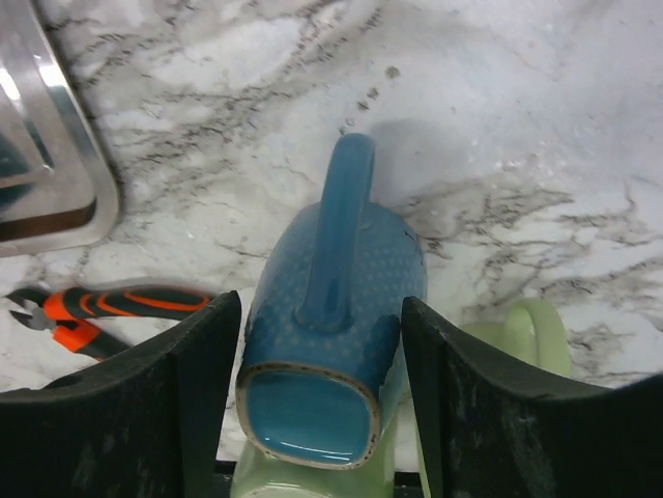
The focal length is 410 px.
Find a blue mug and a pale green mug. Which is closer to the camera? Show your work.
Blue mug: at (323, 376), depth: about 12.5 cm
Pale green mug: at (525, 339), depth: about 20.4 cm
Comparison: 12.5 < 20.4
Answer: blue mug
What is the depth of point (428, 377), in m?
0.108
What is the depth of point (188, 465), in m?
0.098
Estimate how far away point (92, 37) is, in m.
0.192
